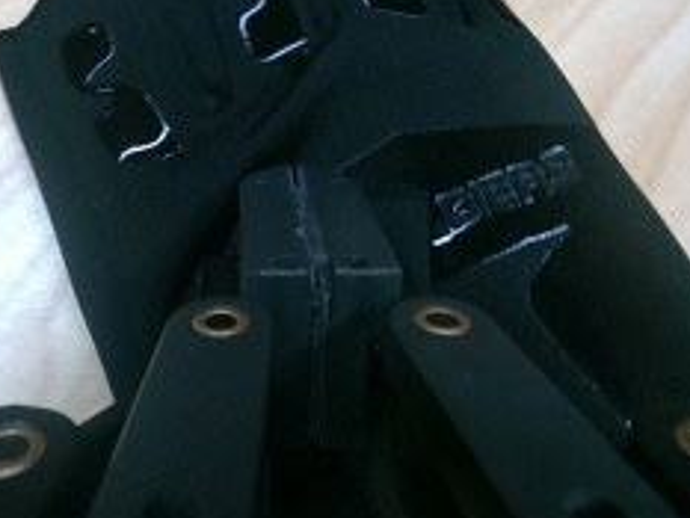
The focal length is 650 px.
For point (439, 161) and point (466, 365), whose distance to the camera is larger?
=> Point (439, 161).
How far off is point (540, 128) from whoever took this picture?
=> 0.113 m.
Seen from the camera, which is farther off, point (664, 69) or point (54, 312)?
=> Point (664, 69).
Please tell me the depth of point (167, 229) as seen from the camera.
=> 0.098 m.
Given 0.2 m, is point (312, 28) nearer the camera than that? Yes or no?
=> Yes.
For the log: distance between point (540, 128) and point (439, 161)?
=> 0.018 m.
